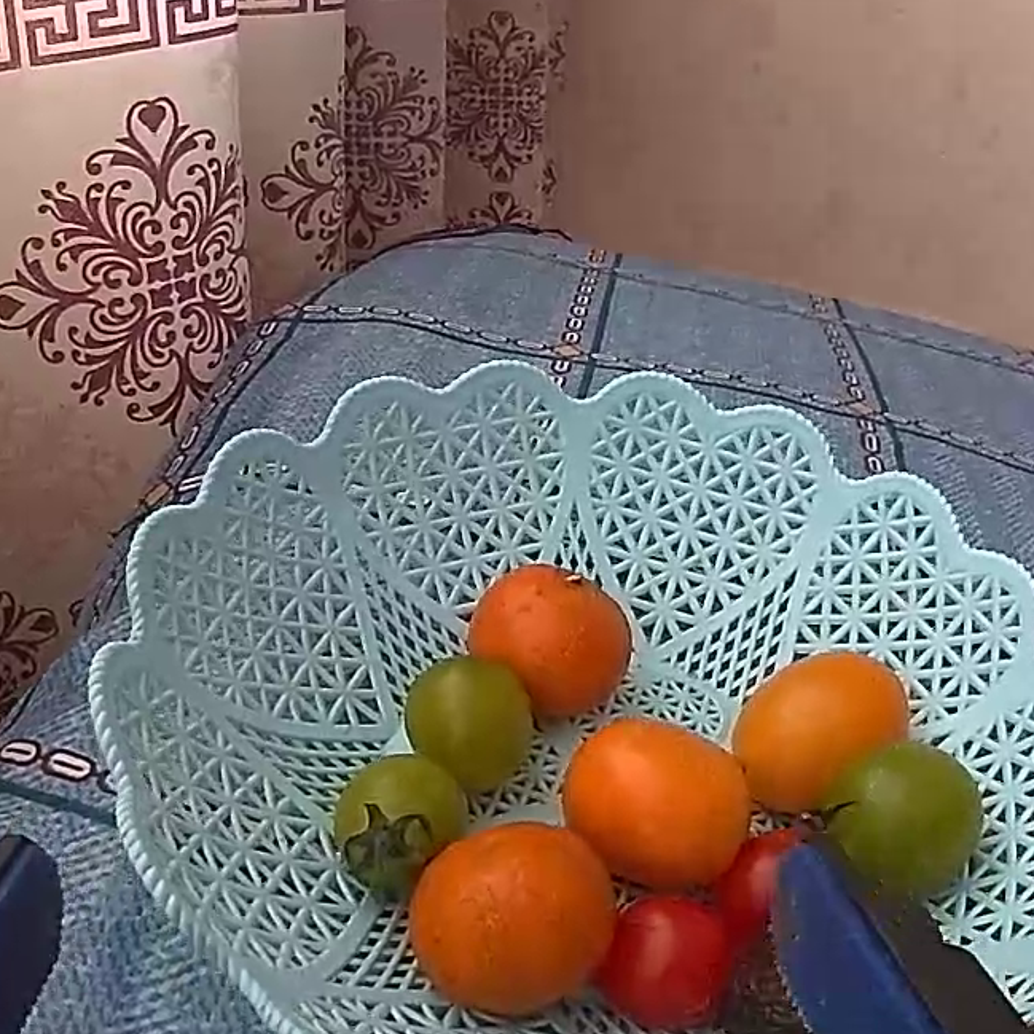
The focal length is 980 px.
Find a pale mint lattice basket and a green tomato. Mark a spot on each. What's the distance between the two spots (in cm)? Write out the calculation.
Pale mint lattice basket: pixel (317, 571), depth ≈ 24.8 cm
Green tomato: pixel (467, 716), depth ≈ 21.2 cm
Offset across the image ≈ 4.8 cm
Depth offset = 24.8 - 21.2 = 3.6 cm
Straight-line distance = √(offset across the image² + depth offset²) = √(4.8² + 3.6²) = 6.0 cm
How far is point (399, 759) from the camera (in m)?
0.200
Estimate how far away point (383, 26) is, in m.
0.545
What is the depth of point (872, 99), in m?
0.963
